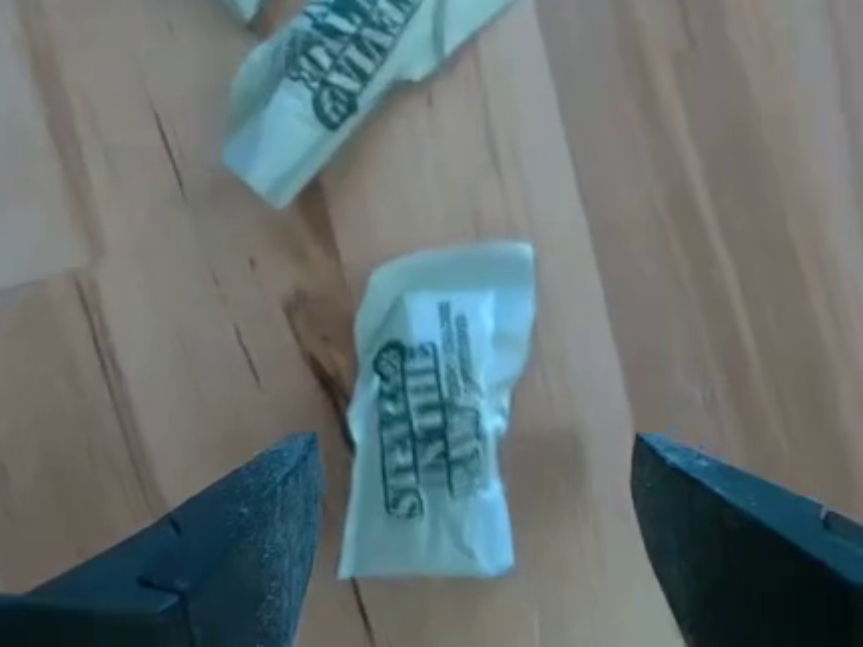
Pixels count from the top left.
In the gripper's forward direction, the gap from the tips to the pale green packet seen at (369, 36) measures 1in.
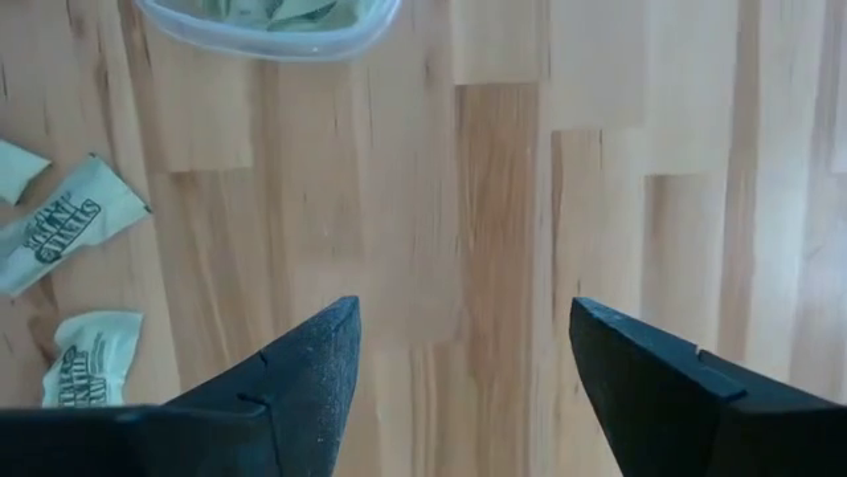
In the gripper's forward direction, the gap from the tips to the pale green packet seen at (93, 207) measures 3in.
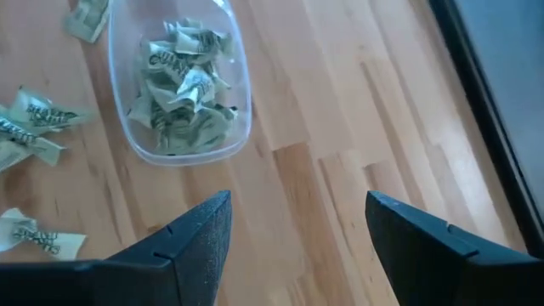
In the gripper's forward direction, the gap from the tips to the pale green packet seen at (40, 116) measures 4in.
